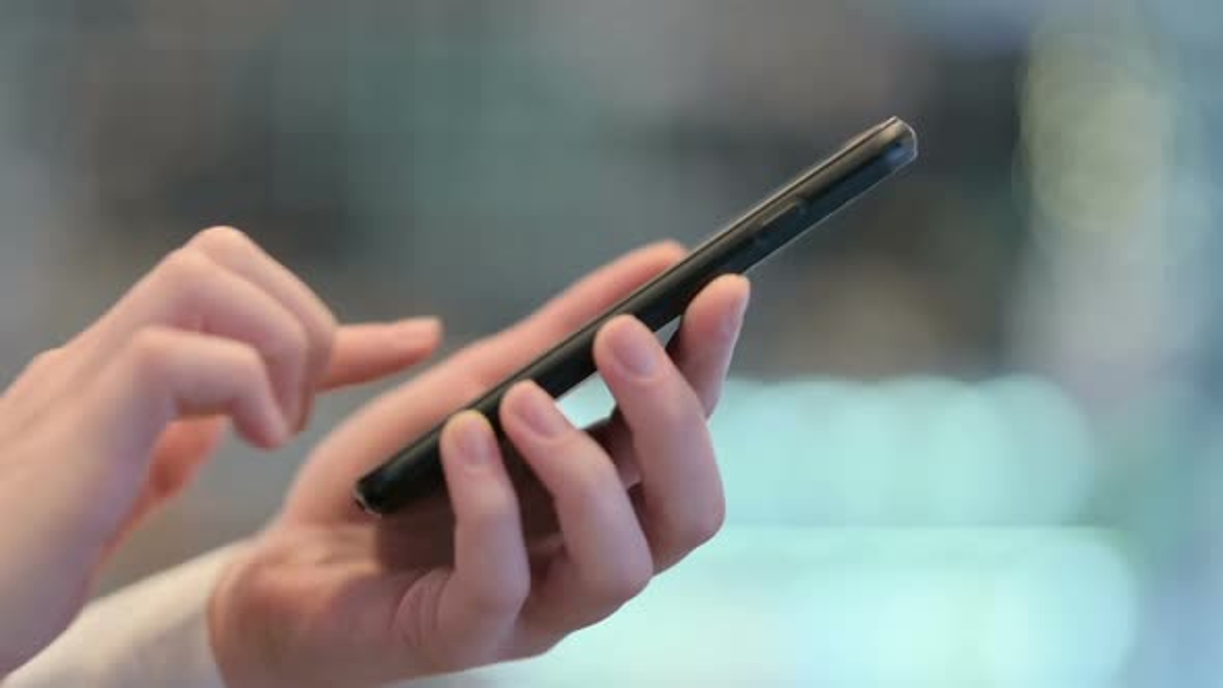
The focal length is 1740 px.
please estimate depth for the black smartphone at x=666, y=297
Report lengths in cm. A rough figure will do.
Looks like 38 centimeters.
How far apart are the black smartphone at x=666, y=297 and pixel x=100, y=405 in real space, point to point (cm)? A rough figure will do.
Best guess: 12 centimeters.
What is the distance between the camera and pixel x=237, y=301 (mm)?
That's 377 millimeters.
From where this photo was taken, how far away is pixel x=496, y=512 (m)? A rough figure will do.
Its depth is about 0.37 meters.
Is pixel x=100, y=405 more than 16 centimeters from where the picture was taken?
yes
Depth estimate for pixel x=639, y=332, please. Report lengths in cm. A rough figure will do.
Estimated at 38 centimeters.
